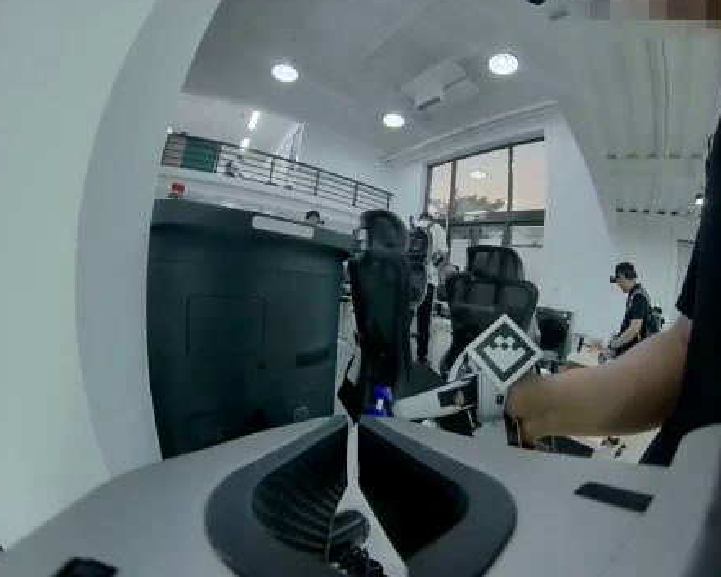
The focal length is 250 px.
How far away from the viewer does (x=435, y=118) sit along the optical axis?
5.394 metres

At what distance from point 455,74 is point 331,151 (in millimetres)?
3578

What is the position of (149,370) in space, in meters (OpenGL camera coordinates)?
(-0.399, -0.157, -0.367)

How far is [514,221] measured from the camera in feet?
16.081

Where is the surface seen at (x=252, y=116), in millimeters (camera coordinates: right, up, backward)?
(-2591, 4216, -4994)

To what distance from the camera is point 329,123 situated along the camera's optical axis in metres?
5.712

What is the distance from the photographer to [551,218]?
3934mm

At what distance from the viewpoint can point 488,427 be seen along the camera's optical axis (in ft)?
0.794

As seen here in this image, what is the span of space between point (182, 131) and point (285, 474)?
283.91 inches

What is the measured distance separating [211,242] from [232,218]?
2.87 inches

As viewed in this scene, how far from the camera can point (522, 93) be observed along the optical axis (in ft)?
12.491

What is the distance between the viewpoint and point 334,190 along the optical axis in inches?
255.28

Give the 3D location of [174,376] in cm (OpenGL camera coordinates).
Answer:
(-36.5, -17.5, -39.7)

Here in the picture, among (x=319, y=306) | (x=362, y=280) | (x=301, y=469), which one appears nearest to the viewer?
(x=301, y=469)

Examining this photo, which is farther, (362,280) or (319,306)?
(362,280)

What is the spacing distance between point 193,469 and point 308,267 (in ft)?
1.777

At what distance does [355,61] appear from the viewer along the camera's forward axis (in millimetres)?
4008

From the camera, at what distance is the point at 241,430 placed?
0.497 metres

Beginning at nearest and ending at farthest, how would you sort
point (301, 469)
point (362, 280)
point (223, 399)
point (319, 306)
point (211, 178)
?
point (301, 469) < point (223, 399) < point (319, 306) < point (362, 280) < point (211, 178)

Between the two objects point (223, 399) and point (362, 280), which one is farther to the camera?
point (362, 280)

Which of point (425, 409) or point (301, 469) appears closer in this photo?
point (301, 469)

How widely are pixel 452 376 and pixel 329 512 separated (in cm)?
54.4

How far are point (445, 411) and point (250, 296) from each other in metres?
0.419
